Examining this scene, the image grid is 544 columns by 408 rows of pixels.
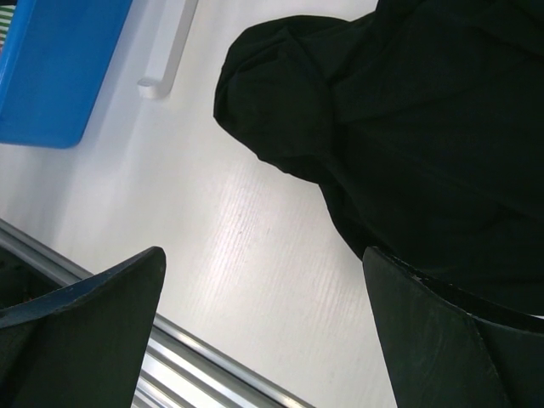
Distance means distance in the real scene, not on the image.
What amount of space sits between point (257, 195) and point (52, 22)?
0.963ft

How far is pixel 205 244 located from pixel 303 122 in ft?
0.56

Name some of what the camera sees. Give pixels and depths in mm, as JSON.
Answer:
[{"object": "black garment", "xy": [408, 127], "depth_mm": 267}]

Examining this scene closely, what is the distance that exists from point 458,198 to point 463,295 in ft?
0.63

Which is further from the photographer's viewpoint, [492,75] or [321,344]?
[321,344]

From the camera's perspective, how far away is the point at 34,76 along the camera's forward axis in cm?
36.4

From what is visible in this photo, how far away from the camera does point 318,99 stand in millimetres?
283

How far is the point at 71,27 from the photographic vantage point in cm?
38.1

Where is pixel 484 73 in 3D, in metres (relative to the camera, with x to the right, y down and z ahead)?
(0.147, -0.092, 0.227)

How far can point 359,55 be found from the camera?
0.894ft

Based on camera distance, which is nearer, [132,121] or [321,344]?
[321,344]

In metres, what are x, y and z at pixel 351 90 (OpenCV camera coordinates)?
(0.067, -0.097, 0.278)

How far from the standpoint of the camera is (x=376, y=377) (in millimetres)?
288

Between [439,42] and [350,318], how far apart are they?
23.1 centimetres

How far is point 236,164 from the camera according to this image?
0.36 m

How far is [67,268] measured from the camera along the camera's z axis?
45.4 cm

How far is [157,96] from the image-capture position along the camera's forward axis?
1.300 feet

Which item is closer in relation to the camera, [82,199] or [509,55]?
[509,55]
